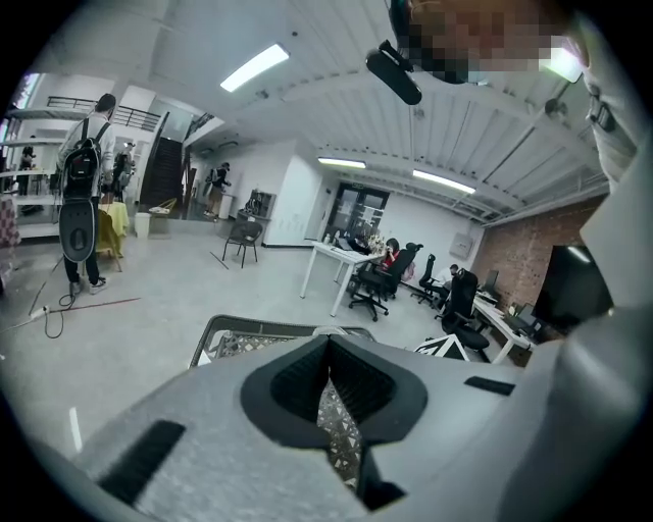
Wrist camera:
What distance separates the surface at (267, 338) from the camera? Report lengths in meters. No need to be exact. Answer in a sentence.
It's about 0.4 m away.

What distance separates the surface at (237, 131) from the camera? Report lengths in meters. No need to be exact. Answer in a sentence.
It's about 3.1 m away.

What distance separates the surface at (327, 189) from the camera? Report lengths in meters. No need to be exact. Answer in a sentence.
It's about 4.8 m away.

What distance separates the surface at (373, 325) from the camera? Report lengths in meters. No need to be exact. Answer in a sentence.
It's about 1.9 m away.

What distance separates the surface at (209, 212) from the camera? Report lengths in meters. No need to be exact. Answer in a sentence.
It's about 3.9 m away.

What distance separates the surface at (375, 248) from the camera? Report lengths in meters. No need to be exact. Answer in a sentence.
It's about 3.1 m away.

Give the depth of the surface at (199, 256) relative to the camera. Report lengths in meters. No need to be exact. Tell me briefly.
Depth: 2.0 m.

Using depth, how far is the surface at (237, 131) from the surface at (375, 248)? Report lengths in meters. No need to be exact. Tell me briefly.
Looks like 4.8 m.

